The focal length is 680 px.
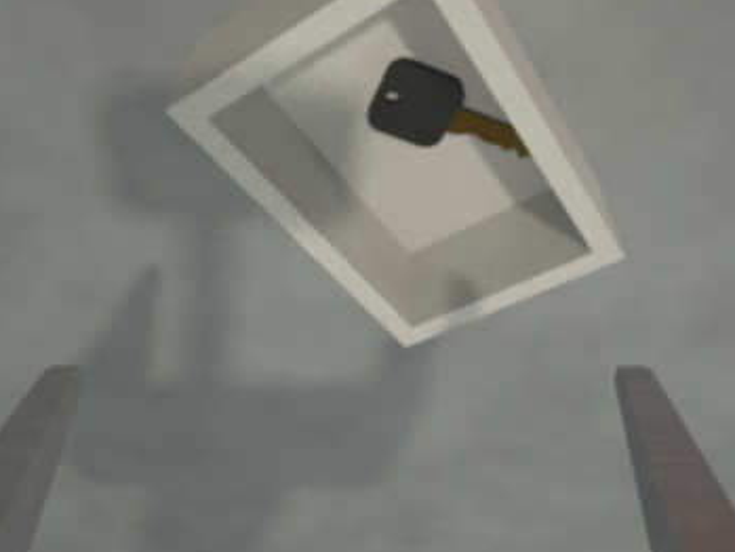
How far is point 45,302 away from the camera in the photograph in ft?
0.80

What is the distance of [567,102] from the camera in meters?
0.18

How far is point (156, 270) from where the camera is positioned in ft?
0.76

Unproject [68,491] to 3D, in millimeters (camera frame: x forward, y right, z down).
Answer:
(341, -143, 103)

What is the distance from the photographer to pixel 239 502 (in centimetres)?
34.6

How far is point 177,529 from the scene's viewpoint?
369 mm

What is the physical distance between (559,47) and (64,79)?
129 millimetres

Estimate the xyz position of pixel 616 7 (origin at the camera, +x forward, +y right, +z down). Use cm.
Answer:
(16.0, 6.1, -6.6)

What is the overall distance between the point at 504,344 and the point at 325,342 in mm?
66

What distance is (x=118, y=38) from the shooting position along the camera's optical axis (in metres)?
0.17

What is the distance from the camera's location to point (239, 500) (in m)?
0.34

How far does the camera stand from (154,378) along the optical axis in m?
0.27

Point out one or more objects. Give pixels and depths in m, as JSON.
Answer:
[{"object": "key", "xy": [432, 108], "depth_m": 0.175}, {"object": "tray", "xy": [375, 186], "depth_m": 0.198}]
